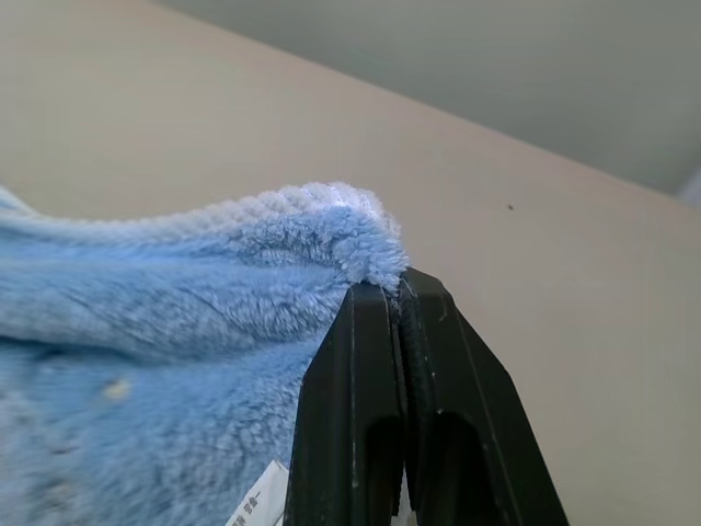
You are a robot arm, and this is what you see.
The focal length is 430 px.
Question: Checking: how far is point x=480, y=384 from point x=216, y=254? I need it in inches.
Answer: ~2.7 in

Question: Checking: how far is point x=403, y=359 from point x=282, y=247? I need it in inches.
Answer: ~1.7 in

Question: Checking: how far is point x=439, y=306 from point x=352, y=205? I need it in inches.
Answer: ~1.4 in

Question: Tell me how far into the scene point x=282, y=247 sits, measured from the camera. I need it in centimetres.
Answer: ~10.3 cm

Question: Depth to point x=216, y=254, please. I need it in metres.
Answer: ~0.107 m

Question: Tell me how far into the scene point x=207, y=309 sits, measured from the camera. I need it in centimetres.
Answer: ~10.3 cm

